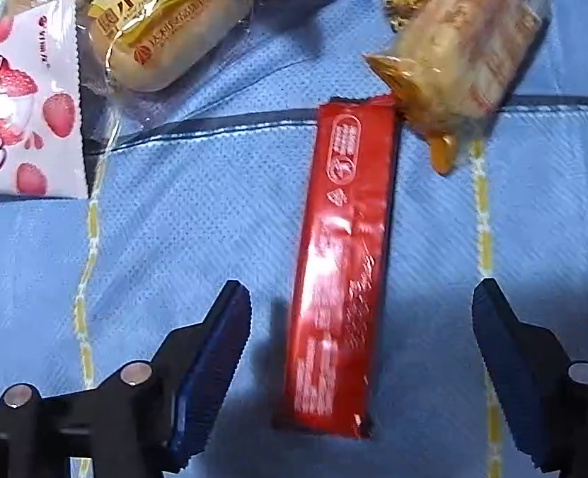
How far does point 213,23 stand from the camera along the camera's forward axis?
0.154m

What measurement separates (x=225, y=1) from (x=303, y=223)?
0.299 feet

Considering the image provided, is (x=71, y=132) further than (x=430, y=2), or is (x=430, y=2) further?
(x=71, y=132)

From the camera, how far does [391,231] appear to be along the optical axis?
0.147 meters

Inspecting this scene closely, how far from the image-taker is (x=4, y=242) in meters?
0.179

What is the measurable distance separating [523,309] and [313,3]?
0.150 metres

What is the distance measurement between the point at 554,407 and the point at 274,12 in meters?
0.177

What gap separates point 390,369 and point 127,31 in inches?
6.14

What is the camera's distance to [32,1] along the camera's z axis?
0.159 metres

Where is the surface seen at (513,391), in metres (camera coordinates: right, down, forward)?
(0.044, 0.034, 0.079)

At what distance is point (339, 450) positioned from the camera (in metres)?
0.138

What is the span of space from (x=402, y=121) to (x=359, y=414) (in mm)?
103

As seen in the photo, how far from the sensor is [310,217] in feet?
0.471

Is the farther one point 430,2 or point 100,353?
point 100,353

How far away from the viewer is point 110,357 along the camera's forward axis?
0.524ft

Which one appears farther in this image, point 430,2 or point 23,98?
point 23,98

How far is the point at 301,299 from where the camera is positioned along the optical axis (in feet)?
0.459

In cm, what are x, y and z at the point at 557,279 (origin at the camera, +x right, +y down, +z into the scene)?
(9.1, 1.7, 13.3)

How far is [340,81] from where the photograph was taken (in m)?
0.161

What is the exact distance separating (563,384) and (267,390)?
0.333 ft

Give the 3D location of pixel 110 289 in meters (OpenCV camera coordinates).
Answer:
(-0.074, 0.022, 0.164)
